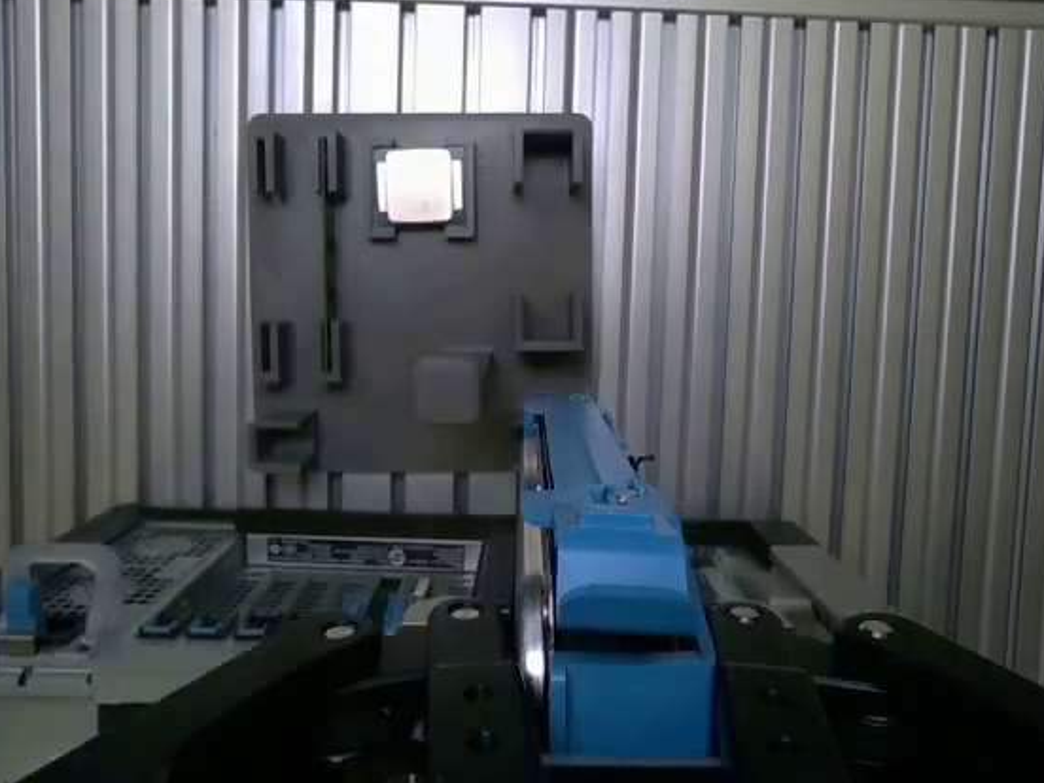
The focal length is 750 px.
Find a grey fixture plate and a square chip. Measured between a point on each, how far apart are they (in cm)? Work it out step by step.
Grey fixture plate: at (420, 305), depth ≈ 45.1 cm
Square chip: at (420, 188), depth ≈ 43.2 cm
Difference in the image plane ≈ 6.7 cm
Depth difference = 45.1 - 43.2 = 1.9 cm
Total distance = sqrt(difference in the image plane^2 + depth difference^2) = sqrt(6.7^2 + 1.9^2) = 7.0 cm
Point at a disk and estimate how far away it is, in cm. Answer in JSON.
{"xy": [585, 532], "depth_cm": 11.4}
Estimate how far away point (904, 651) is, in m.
0.104
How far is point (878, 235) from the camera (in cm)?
45.7
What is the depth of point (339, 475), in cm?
46.6
